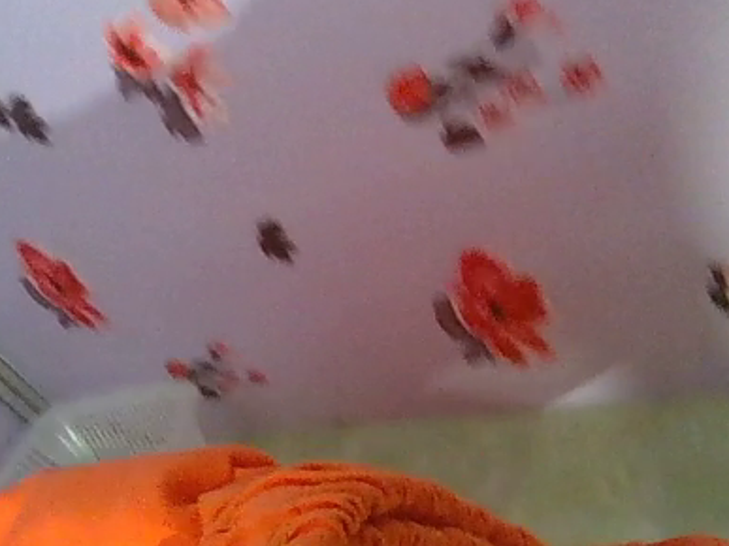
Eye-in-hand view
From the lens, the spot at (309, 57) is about forty-six centimetres away.
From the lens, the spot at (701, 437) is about fifty-three centimetres away.
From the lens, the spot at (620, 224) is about forty-eight centimetres away.
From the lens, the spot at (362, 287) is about fifty-eight centimetres away.
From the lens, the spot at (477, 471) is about fifty-nine centimetres away.
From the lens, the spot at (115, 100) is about fifty-two centimetres away.
